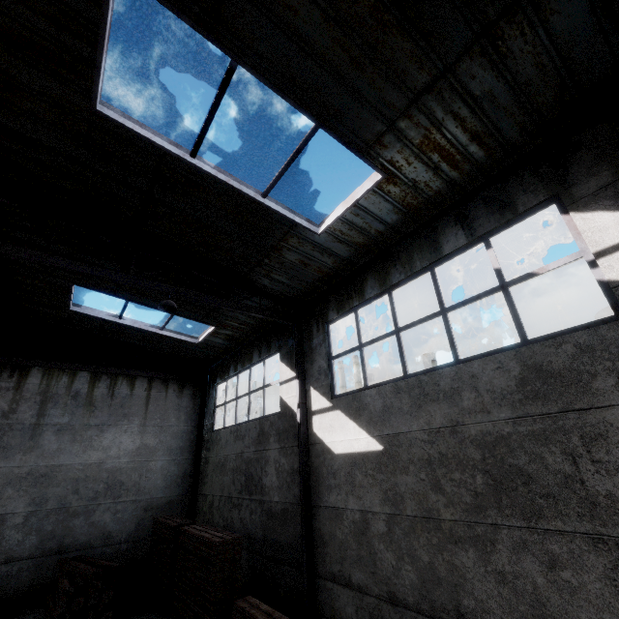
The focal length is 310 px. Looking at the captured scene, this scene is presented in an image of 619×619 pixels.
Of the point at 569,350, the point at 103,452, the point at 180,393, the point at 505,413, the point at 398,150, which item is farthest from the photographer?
the point at 180,393

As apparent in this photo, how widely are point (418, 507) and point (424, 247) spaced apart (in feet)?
16.0

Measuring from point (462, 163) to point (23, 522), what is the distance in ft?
52.1

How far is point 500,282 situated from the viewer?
5.12 metres

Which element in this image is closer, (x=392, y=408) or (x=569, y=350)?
(x=569, y=350)

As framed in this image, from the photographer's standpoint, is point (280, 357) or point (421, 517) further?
point (280, 357)

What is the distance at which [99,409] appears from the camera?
1231 centimetres

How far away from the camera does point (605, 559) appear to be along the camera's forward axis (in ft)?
11.4

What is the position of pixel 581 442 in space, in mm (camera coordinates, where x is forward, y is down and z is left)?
(3850, 1654, -3386)

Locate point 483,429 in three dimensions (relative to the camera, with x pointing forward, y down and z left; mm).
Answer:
(4781, 1860, -2682)

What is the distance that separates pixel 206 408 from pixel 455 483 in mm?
12071

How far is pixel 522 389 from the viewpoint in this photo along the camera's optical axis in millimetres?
4480

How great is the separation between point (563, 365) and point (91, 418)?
579 inches

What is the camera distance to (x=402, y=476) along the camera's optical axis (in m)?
5.69

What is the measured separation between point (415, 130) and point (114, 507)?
15.0 meters

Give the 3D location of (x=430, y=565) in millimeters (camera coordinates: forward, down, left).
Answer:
(4953, 4094, -1943)

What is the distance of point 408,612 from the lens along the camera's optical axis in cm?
506

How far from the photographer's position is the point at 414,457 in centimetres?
559

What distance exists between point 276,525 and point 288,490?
106 centimetres

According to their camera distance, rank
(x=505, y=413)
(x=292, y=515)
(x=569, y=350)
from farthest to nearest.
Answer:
(x=292, y=515), (x=505, y=413), (x=569, y=350)

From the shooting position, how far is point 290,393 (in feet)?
30.2

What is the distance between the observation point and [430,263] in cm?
626
